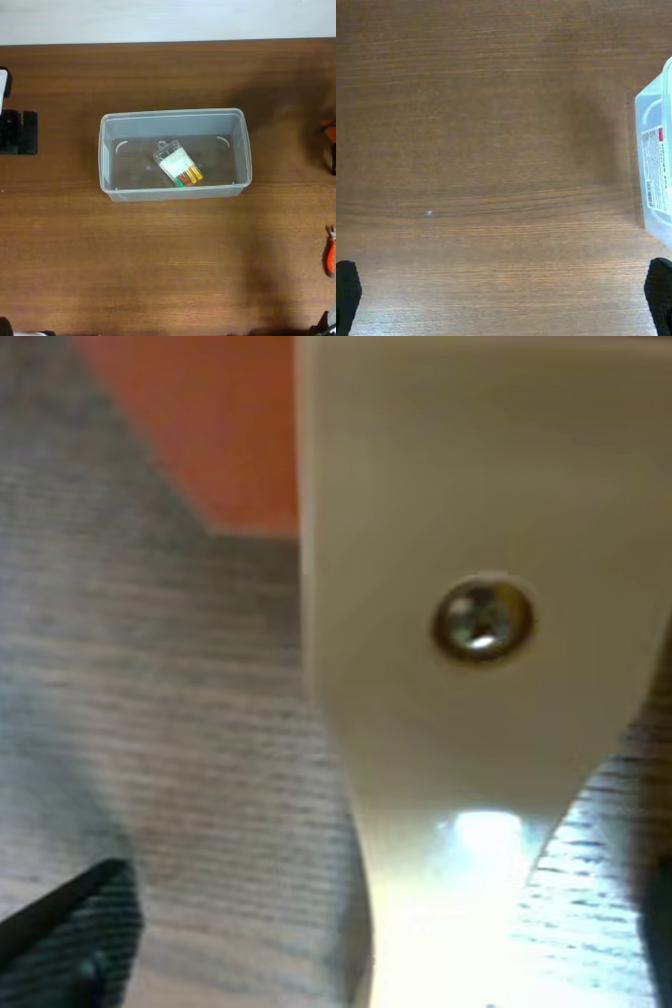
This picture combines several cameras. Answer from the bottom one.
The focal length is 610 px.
Q: wrist cam says up or down from the gripper axis for the cream tool handle at (510, 616)?
A: Nudge it up.
Q: Tell me the distance from the viewpoint to the cream tool handle at (510, 616). (in inches) Round it.
A: The cream tool handle at (510, 616) sits about 2 in away.
Q: Where does the cream tool handle at (510, 616) sit, left or right, with respect to the gripper?
A: My answer: right.
